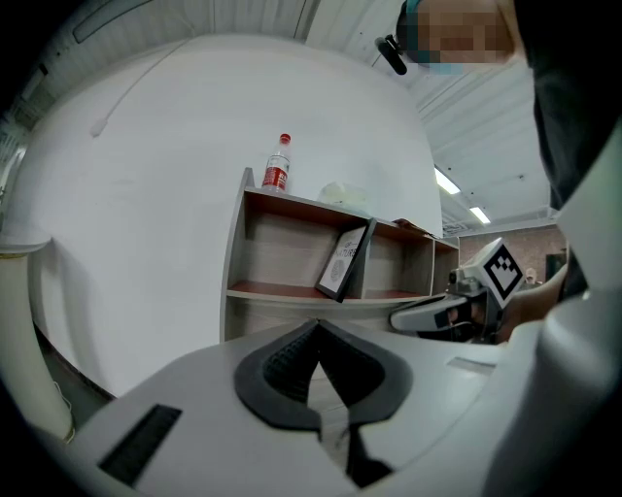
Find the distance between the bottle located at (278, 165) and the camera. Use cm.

Depth: 35.0 cm.

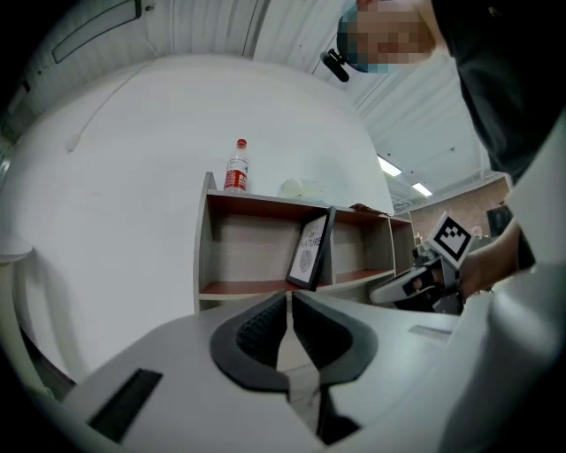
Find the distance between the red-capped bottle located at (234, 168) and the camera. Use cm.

Depth: 34.1 cm.

